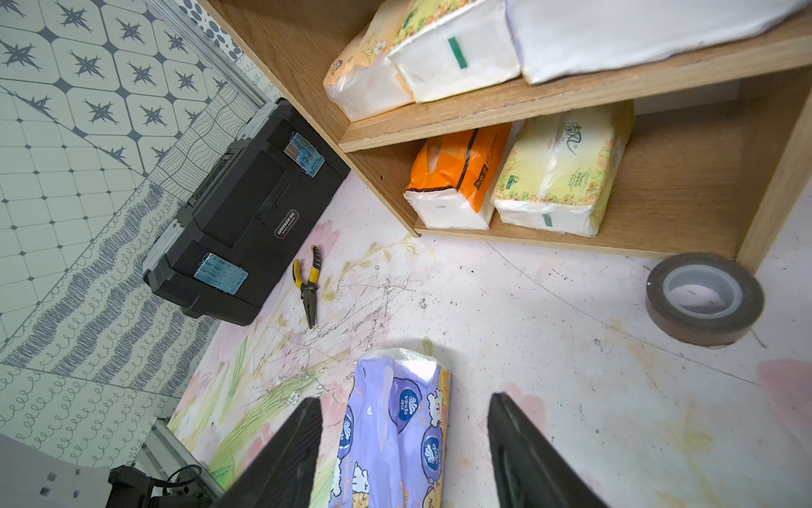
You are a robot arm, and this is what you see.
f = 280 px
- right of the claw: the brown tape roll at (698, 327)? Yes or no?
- yes
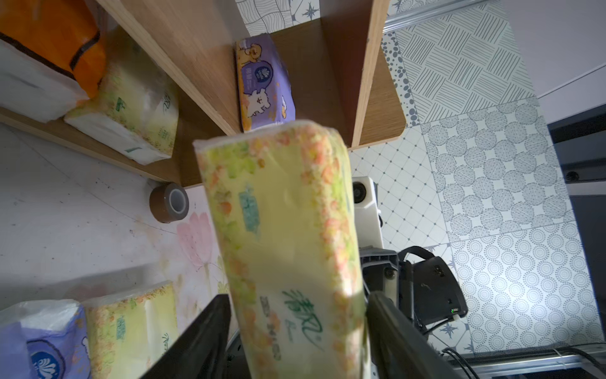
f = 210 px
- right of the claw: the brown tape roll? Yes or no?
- no
